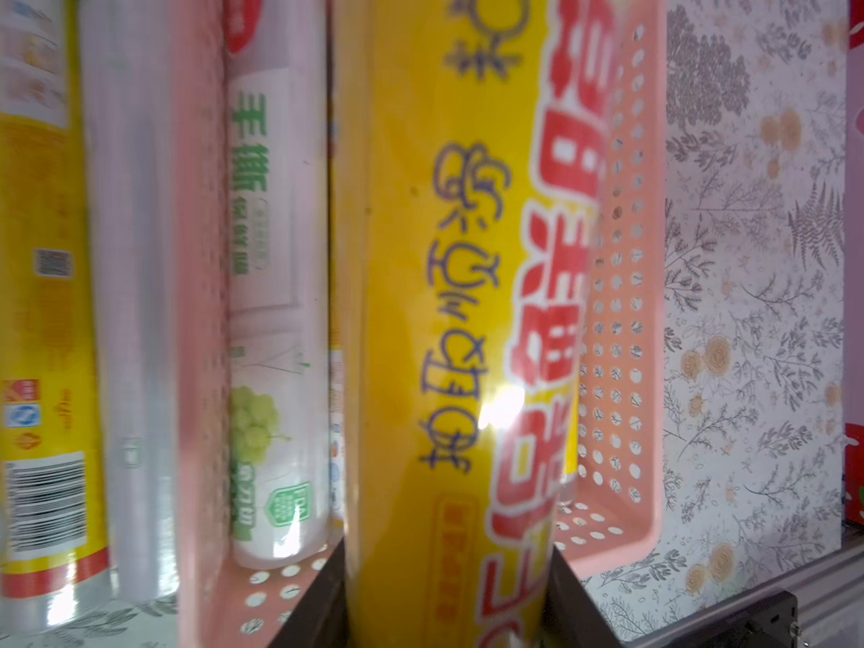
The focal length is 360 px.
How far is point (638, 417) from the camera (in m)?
0.242
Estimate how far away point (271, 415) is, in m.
0.177
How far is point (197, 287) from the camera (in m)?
0.142
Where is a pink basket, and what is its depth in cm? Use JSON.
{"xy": [607, 534], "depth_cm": 23.9}
